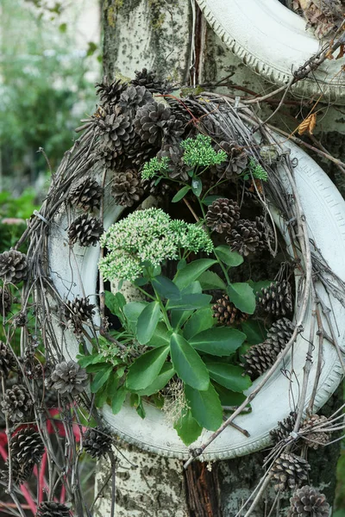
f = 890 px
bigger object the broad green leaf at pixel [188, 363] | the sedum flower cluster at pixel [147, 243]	the sedum flower cluster
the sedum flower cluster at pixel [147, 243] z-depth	1.2 metres
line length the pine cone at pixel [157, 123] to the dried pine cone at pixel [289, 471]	0.5 metres
